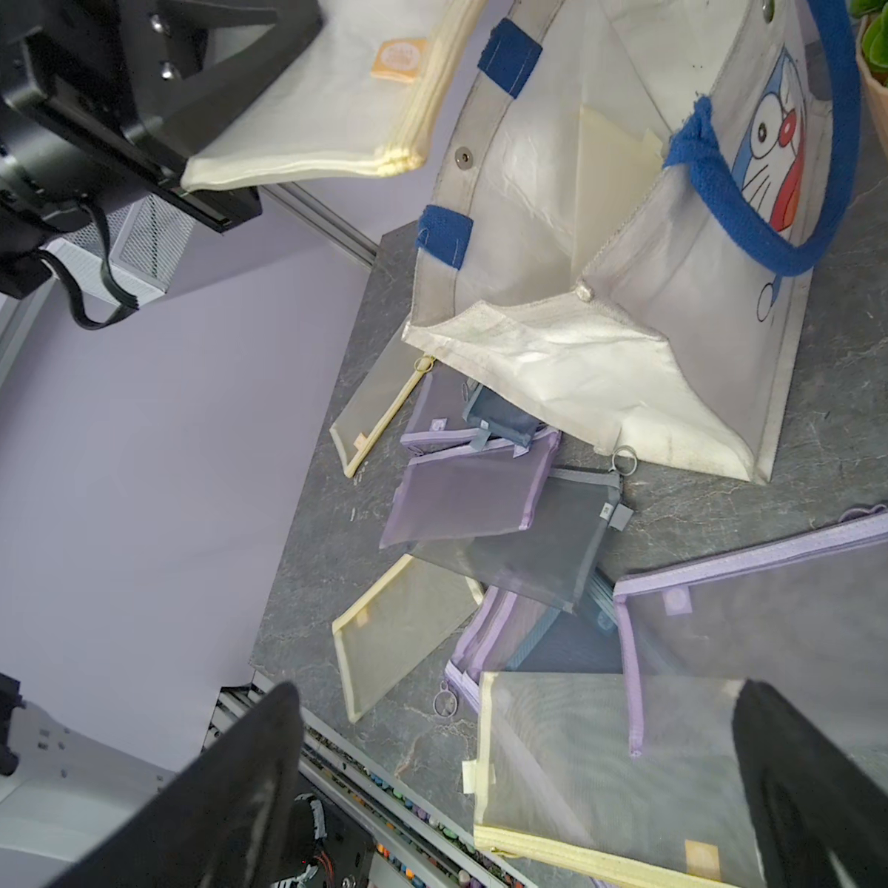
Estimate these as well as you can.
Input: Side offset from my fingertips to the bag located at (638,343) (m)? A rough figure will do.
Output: From here, 0.06 meters to the right.
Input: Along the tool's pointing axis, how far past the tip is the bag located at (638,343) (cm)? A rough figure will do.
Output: 19 centimeters along the approach axis.
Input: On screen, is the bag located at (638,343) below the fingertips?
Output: No.
